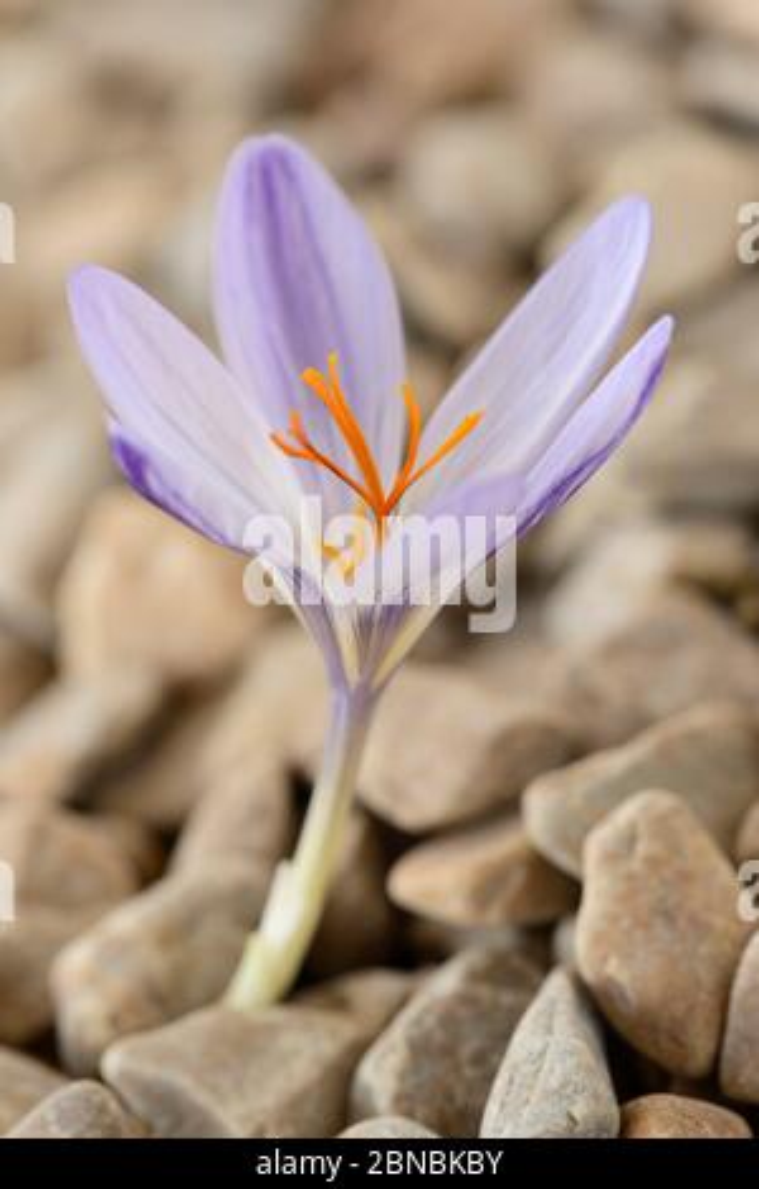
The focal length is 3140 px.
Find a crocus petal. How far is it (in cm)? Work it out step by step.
Position in the image: (307, 302)
Edge pixels: (254, 140), (350, 499)
Apparent size = √((350 − 254)² + (499 − 140)²) = 372 px
Real size ≈ 3.5 cm
Distance from the camera = focal length × real size ÷ apparent size = 3140 × 3.5 ÷ 372 = 29.5 cm
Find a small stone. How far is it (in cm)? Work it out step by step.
Position in the image: (659, 932)
Edge pixels: (643, 793), (676, 1073)
Apparent size = √((676 − 643)² + (1073 − 793)²) = 282 px
Real size ≈ 2.6 cm
Distance from the camera = focal length × real size ÷ apparent size = 3140 × 2.6 ÷ 282 = 29.0 cm
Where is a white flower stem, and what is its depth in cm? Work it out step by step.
Position in the image: (304, 868)
Edge pixels: (249, 1010), (363, 694)
Apparent size = √((363 − 249)² + (1010 − 694)²) = 336 px
Real size ≈ 3.2 cm
Distance from the camera = focal length × real size ÷ apparent size = 3140 × 3.2 ÷ 336 = 29.9 cm
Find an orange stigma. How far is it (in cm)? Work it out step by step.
Position in the image: (363, 449)
Edge pixels: (292, 416), (433, 466)
Apparent size = √((433 − 292)² + (466 − 416)²) = 150 px
Real size ≈ 1.4 cm
Distance from the camera = focal length × real size ÷ apparent size = 3140 × 1.4 ÷ 150 = 29.3 cm
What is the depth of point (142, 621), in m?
0.377
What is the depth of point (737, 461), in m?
0.359
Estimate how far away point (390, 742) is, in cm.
32.7
